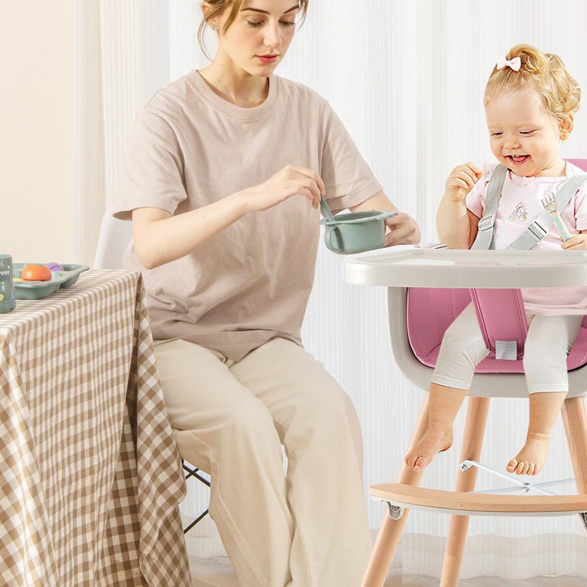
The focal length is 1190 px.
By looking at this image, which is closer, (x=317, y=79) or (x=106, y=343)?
(x=106, y=343)

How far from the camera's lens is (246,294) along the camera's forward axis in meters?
2.28

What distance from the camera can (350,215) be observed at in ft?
6.33

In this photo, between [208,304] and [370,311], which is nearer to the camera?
[208,304]

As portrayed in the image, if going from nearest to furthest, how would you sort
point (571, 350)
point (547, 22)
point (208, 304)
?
1. point (571, 350)
2. point (208, 304)
3. point (547, 22)

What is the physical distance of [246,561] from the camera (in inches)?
77.7

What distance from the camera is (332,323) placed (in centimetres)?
284

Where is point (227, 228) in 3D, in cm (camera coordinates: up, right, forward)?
(12, -12, 222)

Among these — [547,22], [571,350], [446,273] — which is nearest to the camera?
[446,273]

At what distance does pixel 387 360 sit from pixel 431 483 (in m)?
0.31

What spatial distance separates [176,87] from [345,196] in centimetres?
39

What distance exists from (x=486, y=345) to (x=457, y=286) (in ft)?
1.16

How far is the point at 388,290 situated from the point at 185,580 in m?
0.64

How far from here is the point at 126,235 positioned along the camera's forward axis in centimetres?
248

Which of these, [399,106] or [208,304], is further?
[399,106]

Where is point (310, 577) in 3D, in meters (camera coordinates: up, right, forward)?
(-0.47, 0.03, 1.96)

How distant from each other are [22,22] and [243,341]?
4.08 ft

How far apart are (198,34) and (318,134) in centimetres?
30

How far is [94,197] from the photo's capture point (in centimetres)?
295

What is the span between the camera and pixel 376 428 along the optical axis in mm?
2831

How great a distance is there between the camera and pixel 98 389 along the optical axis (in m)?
1.90

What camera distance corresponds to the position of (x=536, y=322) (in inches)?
70.0

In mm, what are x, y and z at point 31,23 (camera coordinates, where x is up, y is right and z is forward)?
(675, -659, 3017)
